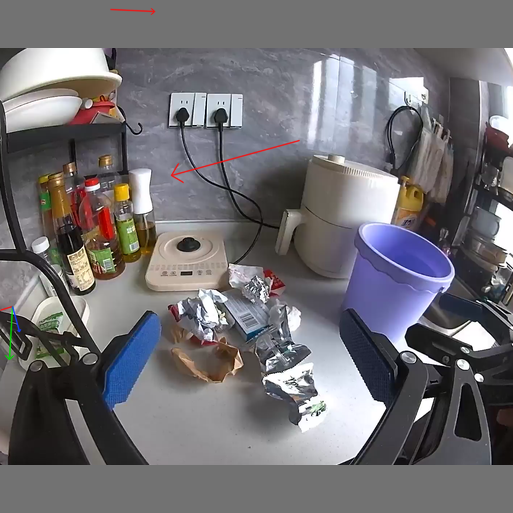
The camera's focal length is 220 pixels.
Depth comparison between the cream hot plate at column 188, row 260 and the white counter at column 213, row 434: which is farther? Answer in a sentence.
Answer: The cream hot plate is further away.
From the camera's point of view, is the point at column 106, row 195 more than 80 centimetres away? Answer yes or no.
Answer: no
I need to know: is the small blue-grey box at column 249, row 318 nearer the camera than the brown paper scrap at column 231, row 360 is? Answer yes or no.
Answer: no
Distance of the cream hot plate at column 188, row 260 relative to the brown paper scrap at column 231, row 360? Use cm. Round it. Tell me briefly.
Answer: Looks like 26 centimetres.
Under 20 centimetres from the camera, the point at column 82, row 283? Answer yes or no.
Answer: no
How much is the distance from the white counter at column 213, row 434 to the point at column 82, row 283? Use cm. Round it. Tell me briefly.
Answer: Close to 36 centimetres.
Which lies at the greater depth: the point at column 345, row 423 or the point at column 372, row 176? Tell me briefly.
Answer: The point at column 372, row 176, I'd say.
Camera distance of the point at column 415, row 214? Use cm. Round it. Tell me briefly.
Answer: About 64 centimetres from the camera.
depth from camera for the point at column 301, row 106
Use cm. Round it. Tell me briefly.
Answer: Close to 47 centimetres.
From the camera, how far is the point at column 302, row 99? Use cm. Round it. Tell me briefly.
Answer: 46 centimetres.
